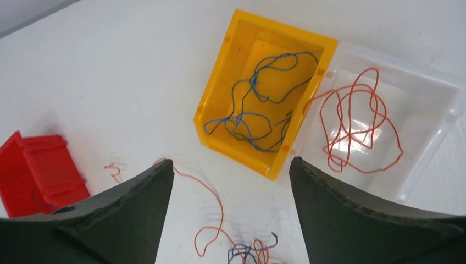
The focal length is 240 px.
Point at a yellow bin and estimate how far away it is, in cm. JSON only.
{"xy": [258, 40], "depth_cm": 33.0}
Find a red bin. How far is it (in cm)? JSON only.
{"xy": [43, 183], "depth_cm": 40.4}
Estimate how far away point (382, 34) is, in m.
0.289
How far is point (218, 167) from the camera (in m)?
0.375
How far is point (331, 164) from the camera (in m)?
0.316
